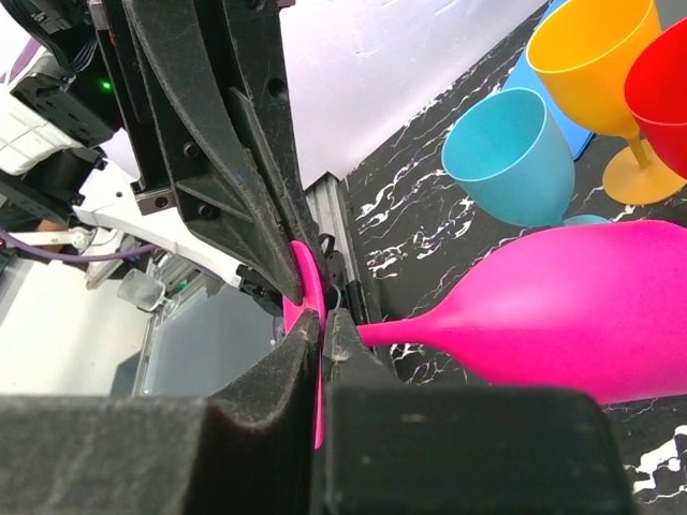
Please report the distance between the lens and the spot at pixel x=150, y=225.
51 centimeters
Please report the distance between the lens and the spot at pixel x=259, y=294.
53 centimeters
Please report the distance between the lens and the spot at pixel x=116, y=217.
49 centimeters
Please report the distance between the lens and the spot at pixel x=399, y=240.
61 centimeters
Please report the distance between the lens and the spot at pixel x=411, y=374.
48 centimeters
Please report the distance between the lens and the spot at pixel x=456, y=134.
37 centimeters
